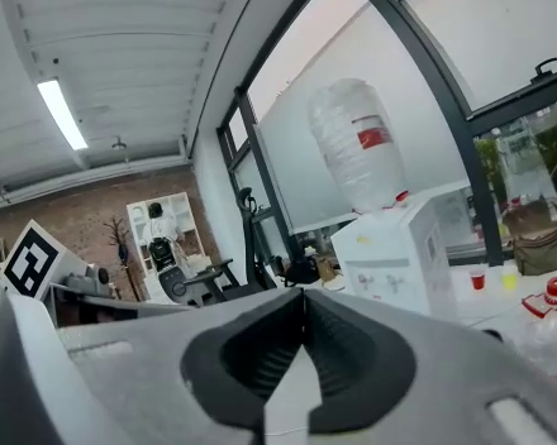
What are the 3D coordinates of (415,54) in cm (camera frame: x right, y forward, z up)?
(62.8, 54.9, 77.1)

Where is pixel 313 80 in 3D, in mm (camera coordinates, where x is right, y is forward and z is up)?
(233, 1144, 1029)

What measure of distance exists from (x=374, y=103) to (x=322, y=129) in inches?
7.69

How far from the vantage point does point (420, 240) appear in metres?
0.445

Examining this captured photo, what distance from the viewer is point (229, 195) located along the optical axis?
2.674 meters

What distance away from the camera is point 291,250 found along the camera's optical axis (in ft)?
6.475

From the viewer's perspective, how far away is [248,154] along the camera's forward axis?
216.1cm

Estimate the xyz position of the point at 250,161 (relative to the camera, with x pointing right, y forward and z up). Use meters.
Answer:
(-0.347, 2.191, 0.720)

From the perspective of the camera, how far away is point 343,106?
0.503 m

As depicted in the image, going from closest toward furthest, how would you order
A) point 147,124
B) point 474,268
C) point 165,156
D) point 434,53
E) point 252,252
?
point 434,53
point 474,268
point 252,252
point 147,124
point 165,156

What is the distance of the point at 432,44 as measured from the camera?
486 millimetres

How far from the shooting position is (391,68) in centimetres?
70.3

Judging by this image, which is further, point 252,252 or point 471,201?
point 252,252

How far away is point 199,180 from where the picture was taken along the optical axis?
320.4 cm

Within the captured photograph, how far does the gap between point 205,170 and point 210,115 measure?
0.796m

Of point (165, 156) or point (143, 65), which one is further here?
point (165, 156)

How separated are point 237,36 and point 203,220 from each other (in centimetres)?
280.2

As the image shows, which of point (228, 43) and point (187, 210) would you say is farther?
point (187, 210)

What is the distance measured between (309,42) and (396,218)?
1.450 m

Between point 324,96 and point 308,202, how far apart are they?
1.152m

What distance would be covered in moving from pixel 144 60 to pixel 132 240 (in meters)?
2.533

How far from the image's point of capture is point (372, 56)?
0.747 metres

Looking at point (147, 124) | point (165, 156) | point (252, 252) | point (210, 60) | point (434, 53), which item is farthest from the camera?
point (165, 156)
